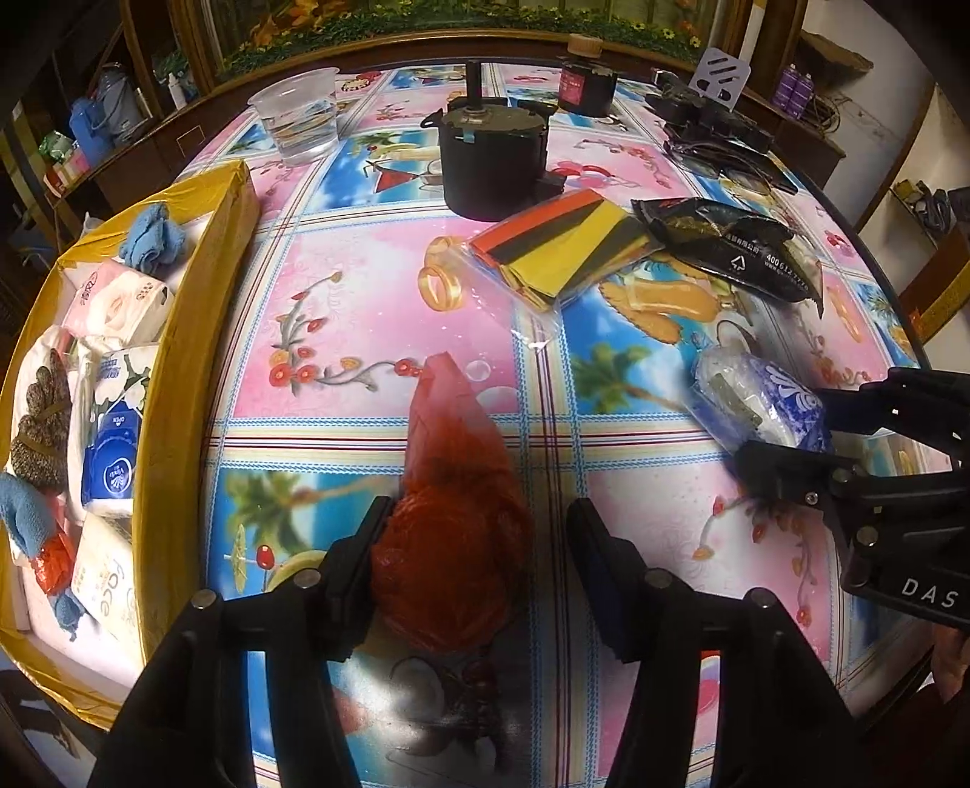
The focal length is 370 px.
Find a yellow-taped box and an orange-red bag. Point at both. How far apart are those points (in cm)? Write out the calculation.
Yellow-taped box: pixel (176, 408), depth ≈ 11.3 cm
Orange-red bag: pixel (449, 562), depth ≈ 8.4 cm
Offset in the image plane ≈ 12.2 cm
Depth offset = 11.3 - 8.4 = 2.9 cm
Total distance = √(offset in the image plane² + depth offset²) = √(12.2² + 2.9²) = 12.5 cm
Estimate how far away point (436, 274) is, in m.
0.175
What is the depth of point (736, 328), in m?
0.167
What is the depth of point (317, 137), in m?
0.224
